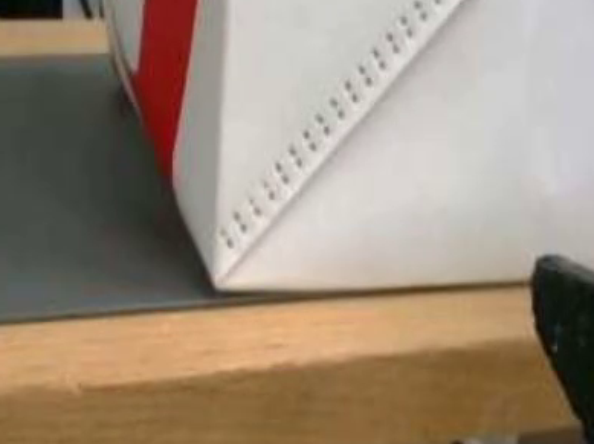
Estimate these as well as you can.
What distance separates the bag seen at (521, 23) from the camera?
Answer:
21 cm
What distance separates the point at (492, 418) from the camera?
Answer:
19 cm
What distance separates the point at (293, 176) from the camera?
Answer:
20 cm
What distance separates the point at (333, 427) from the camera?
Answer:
18 cm
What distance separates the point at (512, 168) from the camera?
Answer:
22 cm
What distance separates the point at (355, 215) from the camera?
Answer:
21 cm
